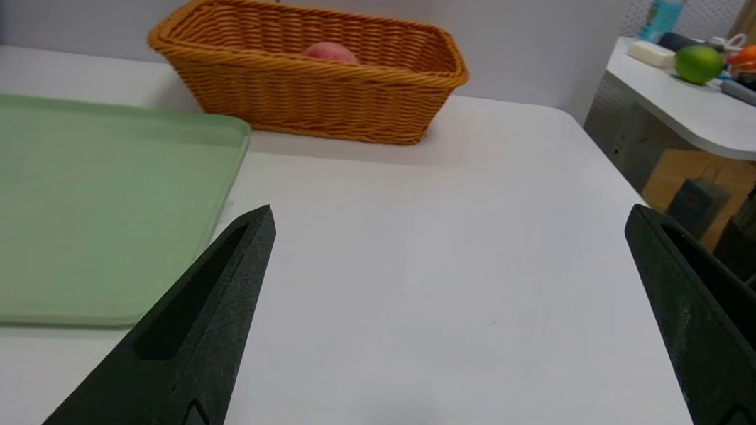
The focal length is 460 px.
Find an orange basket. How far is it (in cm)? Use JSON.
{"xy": [239, 30], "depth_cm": 54.2}
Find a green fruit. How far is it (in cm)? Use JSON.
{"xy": [700, 60], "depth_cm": 83.4}
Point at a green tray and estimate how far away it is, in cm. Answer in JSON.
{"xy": [91, 182], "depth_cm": 36.0}
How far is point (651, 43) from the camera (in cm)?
96.2
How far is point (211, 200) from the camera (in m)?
0.37
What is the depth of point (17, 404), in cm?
22.1
